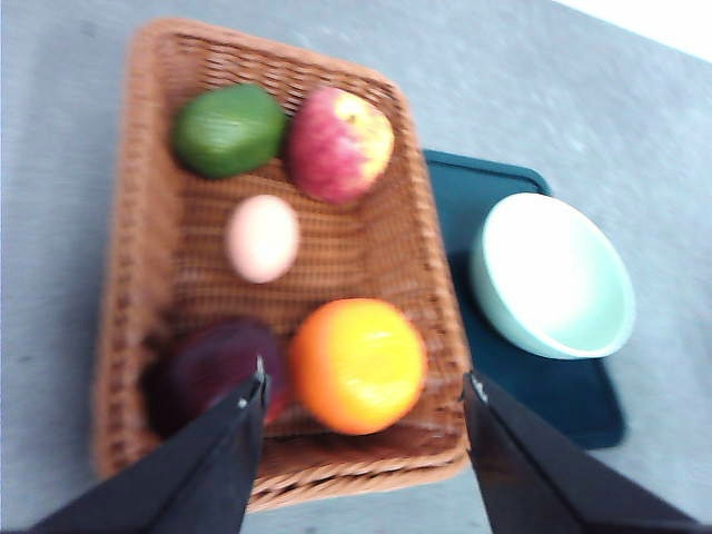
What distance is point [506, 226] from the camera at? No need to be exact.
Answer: Its depth is about 17in.
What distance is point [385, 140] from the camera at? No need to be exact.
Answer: Its depth is about 14in.
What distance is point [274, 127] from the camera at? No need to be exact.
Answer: Its depth is about 13in.
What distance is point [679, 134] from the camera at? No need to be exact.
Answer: Its depth is about 29in.
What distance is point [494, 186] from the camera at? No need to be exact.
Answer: Its depth is about 19in.
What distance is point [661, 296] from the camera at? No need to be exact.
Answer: Its depth is about 21in.
